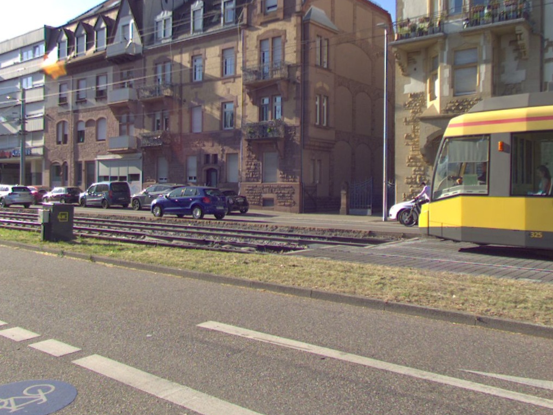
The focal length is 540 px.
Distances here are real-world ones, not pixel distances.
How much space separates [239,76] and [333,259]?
1047 inches

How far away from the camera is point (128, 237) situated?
1666 cm

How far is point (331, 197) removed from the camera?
113ft

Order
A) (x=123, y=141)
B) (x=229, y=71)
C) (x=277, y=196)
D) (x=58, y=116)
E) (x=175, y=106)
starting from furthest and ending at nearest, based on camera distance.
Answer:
(x=58, y=116), (x=123, y=141), (x=175, y=106), (x=229, y=71), (x=277, y=196)

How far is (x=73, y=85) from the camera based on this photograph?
45876mm

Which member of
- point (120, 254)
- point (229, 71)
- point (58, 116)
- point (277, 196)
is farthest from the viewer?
point (58, 116)

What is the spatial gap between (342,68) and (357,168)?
6628 mm

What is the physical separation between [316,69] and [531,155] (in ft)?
73.2

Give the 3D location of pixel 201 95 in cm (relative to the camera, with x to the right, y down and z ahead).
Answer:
(-516, -749, 3642)

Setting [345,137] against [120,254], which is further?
[345,137]

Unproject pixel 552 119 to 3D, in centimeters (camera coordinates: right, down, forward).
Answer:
(528, -166, 1066)

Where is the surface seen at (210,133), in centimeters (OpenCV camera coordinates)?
(-443, -487, 3593)

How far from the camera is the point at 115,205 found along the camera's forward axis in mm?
35325

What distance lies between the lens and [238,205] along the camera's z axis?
23400 millimetres

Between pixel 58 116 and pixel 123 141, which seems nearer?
pixel 123 141

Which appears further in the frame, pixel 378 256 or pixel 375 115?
pixel 375 115

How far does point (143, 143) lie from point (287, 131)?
12.3m

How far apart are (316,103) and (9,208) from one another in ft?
65.7

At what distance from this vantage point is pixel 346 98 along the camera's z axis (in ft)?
117

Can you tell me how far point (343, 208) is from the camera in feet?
97.3

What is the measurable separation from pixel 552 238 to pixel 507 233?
0.84 meters

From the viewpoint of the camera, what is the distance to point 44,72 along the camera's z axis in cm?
4746

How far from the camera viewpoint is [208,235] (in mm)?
16890
